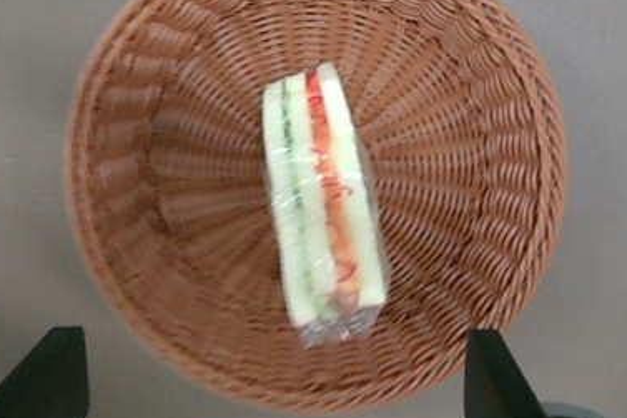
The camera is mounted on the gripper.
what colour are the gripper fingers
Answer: The gripper fingers are black.
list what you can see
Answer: I can see a sandwich in clear wrap, a wicker basket, a grey surface, two gripper fingertips and part of a bluish-grey curved thing at the bottom right edge.
In order to align with the round reddish-brown wicker basket @ x=140, y=89, should the arm translate left or right?
Answer: Left
Looking down the gripper's axis, how far ahead of the tips is the round reddish-brown wicker basket @ x=140, y=89?
Answer: 24.4 cm
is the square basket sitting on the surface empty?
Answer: The basket is round, not square, and it has a wrapped sandwich in it.
Relative to the claw's center line in the wrist camera, how far up or down is the round reddish-brown wicker basket @ x=140, y=89?
Answer: 3.9 cm up
aim check on the sandwich @ x=320, y=215, tolerance 4 cm
Yes or no?
Answer: Yes
